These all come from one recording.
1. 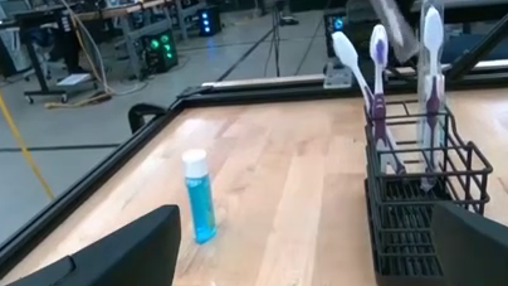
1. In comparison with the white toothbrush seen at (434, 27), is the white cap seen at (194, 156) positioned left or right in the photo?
left
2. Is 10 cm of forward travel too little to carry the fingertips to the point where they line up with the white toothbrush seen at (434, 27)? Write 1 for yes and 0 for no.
1
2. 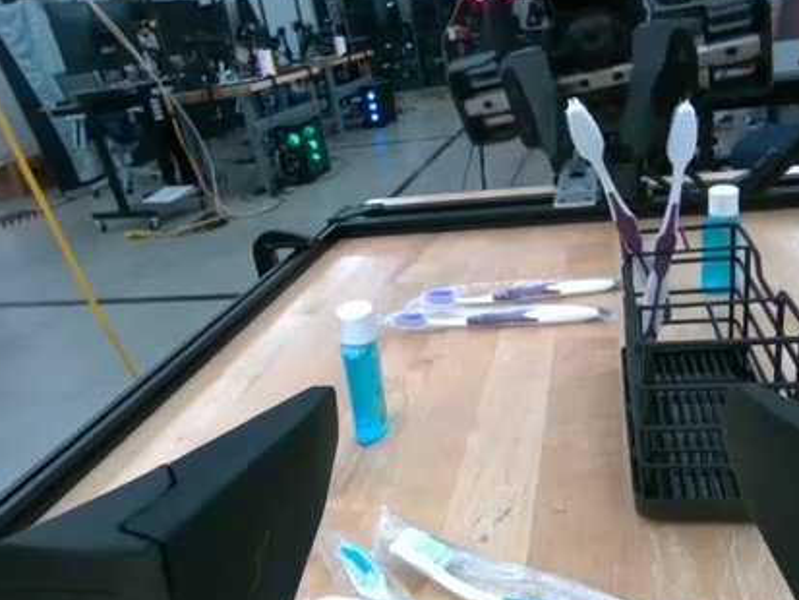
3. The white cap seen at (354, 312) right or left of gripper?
left
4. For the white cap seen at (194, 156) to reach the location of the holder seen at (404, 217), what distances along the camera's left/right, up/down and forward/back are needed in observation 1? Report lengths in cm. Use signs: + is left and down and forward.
(-19.3, +5.4, -2.3)
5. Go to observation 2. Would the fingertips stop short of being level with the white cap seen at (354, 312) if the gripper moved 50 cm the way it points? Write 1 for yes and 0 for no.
0
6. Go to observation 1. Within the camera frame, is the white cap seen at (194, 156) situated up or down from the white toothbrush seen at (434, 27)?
down
